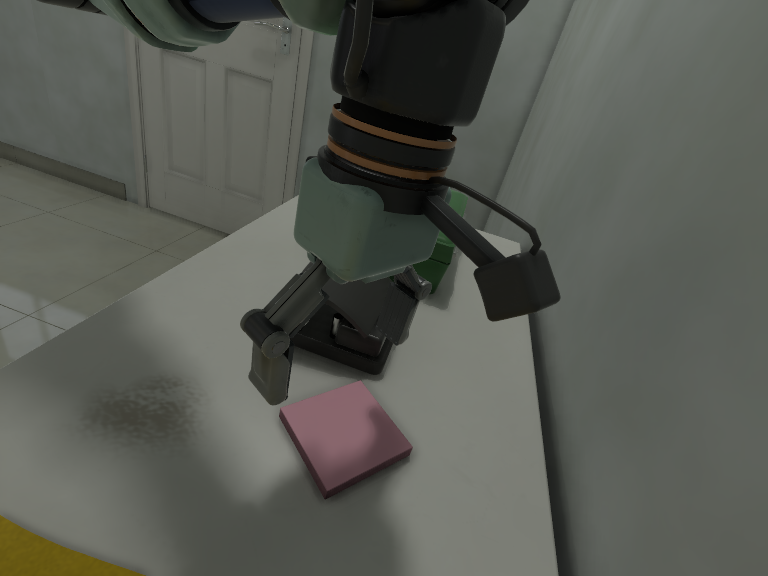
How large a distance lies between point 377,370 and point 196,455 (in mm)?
163

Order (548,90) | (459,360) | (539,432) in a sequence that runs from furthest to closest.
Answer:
(548,90) > (459,360) > (539,432)

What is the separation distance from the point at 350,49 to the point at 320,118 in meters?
1.770

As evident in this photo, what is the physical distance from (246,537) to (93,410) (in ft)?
0.476

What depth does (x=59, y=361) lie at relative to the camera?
0.310 meters

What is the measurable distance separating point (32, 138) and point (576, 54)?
2.729 m

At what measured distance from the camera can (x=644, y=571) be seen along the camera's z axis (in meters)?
0.207

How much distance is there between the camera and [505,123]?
1.594 metres

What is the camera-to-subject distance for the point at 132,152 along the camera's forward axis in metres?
2.091

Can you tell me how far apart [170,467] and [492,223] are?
4.697ft

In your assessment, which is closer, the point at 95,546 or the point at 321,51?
the point at 95,546

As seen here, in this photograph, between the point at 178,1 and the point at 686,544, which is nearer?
the point at 686,544

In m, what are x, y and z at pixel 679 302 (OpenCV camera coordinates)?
(0.187, 0.009, 0.253)

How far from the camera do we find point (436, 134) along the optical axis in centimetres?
17.9

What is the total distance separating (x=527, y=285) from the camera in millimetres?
152

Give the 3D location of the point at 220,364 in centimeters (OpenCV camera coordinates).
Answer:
(-14.1, 6.6, 34.5)

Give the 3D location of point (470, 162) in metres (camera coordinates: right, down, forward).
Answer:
(0.367, -0.532, 1.693)

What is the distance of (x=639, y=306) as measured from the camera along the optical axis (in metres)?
0.298

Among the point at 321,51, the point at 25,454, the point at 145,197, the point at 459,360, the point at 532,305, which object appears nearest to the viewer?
the point at 532,305

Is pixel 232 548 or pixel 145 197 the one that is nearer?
pixel 232 548

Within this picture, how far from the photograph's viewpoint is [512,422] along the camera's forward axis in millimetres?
369

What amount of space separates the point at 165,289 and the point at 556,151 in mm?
740

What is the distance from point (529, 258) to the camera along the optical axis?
156 mm
